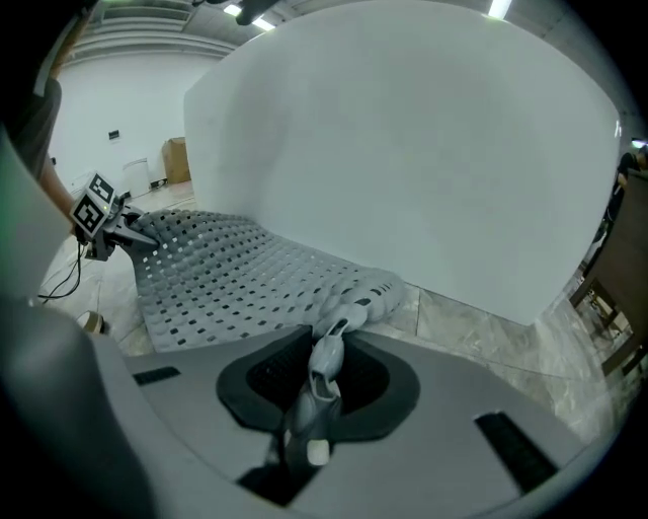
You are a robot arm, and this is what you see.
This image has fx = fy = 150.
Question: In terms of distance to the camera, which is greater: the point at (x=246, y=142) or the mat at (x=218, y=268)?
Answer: point at (x=246, y=142)

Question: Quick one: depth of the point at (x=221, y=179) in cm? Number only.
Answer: 46.7

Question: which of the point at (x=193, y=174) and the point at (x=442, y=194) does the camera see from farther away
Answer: point at (x=193, y=174)

